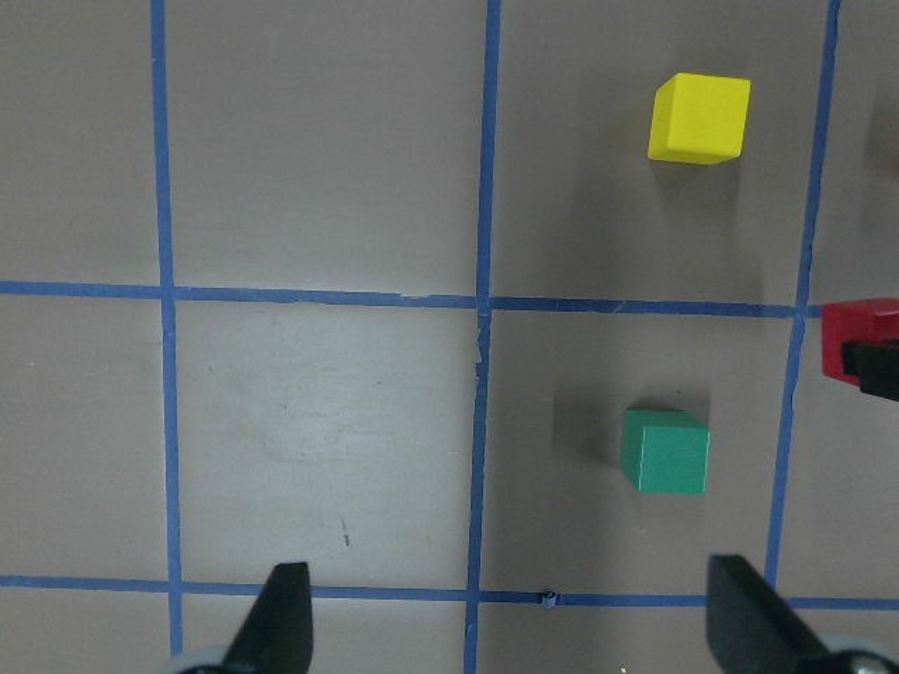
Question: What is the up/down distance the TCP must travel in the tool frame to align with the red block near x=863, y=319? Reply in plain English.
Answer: A correction of 4.1 centimetres up.

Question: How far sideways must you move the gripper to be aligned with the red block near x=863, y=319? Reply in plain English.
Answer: Roughly 25.0 centimetres to the right.

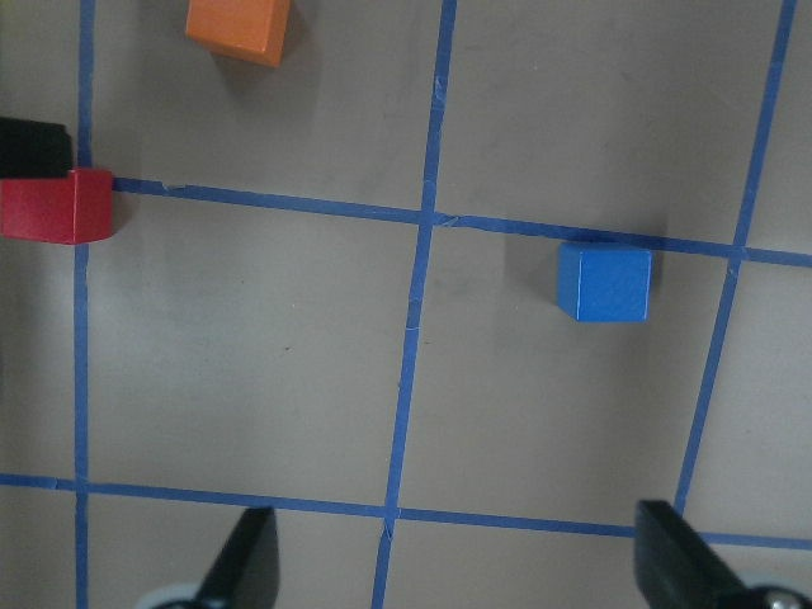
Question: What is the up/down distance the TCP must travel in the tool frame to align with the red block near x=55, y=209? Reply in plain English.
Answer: A correction of 9.3 centimetres up.

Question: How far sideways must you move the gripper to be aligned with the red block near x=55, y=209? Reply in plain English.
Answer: Roughly 23.6 centimetres to the left.

